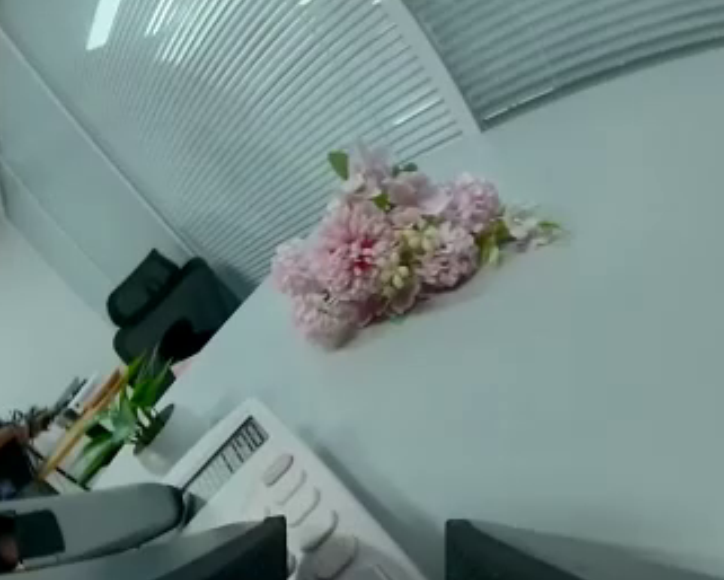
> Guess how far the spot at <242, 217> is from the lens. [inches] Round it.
42 in
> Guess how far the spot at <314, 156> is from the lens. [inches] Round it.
33 in
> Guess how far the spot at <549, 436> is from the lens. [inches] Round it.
4 in
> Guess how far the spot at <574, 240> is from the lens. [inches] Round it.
8 in
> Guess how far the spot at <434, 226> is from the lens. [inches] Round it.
9 in
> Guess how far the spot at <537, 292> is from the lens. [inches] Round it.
7 in
